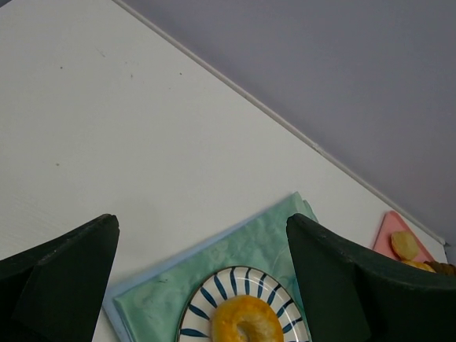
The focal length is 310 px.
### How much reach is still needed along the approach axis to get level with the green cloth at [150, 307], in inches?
1.0 in.

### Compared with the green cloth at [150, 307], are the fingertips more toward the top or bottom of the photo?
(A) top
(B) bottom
A

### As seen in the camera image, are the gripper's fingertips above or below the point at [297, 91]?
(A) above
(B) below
B

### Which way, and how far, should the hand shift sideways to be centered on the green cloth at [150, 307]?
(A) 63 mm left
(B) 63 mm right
A

